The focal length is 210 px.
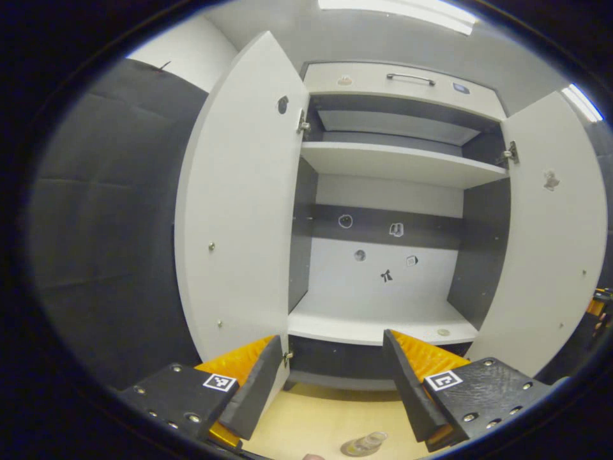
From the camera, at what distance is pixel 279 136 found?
302mm

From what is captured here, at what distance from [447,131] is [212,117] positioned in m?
0.61

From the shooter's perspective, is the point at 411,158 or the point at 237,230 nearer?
the point at 237,230

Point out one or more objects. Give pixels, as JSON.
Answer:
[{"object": "coaster", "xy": [352, 449]}, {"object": "wooden table", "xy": [318, 421]}]

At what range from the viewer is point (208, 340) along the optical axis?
0.18m

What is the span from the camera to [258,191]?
0.28 meters

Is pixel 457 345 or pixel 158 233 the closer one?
pixel 457 345

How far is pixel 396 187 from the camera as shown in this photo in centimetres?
56.9

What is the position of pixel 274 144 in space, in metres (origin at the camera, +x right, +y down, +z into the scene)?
(-0.053, -0.150, 0.292)

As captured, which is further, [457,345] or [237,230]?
[457,345]

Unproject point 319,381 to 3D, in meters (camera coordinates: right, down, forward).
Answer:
(0.019, 0.458, 0.405)

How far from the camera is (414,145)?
0.55 metres

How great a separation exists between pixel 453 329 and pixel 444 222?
36.6cm

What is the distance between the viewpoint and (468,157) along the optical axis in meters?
0.46

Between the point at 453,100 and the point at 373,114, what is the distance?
22.9 cm

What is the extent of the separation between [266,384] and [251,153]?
0.883 feet

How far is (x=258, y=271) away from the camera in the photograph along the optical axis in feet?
0.98

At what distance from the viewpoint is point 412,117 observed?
0.42 metres
